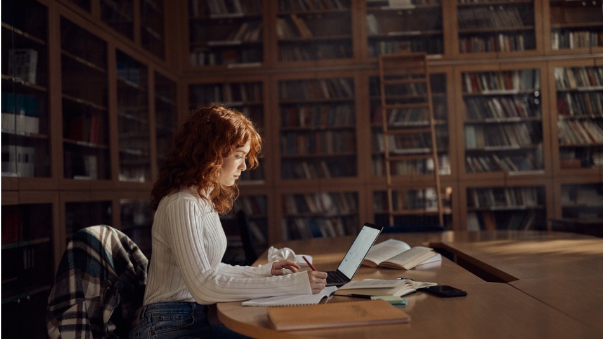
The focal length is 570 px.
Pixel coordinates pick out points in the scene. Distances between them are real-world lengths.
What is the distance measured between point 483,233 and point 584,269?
4.97 ft

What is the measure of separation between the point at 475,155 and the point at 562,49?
4.19ft

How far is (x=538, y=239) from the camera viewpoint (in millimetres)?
3006

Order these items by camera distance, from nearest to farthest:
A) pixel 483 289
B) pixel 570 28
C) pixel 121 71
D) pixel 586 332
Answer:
pixel 586 332 < pixel 483 289 < pixel 121 71 < pixel 570 28

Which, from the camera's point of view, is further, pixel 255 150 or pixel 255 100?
pixel 255 100

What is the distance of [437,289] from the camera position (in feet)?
5.22

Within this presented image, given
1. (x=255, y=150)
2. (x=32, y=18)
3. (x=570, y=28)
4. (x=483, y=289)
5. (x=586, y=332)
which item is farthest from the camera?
(x=570, y=28)

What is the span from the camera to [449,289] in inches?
62.4

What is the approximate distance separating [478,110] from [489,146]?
37 centimetres

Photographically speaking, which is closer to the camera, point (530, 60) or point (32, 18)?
point (32, 18)

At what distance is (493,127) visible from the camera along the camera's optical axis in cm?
551

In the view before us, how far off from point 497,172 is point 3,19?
4.31 m

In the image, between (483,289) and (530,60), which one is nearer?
(483,289)

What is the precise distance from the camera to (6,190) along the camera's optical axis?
276 cm

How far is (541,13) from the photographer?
5.42 metres

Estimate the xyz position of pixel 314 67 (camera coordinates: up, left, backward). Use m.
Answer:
(1.00, -0.13, -5.60)

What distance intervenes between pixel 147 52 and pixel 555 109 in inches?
149

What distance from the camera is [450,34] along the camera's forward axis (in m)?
5.51

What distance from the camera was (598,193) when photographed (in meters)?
5.29

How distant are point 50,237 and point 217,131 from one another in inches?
74.1

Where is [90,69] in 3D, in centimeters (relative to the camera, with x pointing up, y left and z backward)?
(65, 138, -374)

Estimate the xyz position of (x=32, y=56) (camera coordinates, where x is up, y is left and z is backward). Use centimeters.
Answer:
(61, 144, -306)

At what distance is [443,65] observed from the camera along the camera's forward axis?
5.50m
